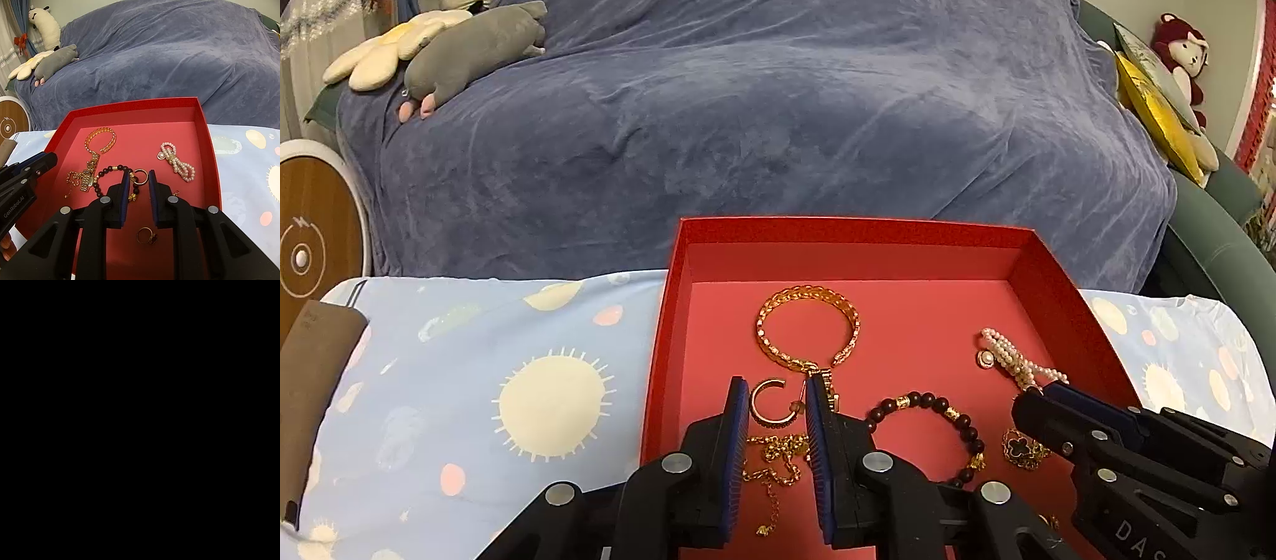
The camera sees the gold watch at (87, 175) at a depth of 0.18 m.
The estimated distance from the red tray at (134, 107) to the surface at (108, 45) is 0.93 m.
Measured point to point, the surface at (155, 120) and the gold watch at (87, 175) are 0.14 m apart.
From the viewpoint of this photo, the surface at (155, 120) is 0.22 m away.
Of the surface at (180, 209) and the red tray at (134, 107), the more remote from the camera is the red tray at (134, 107).
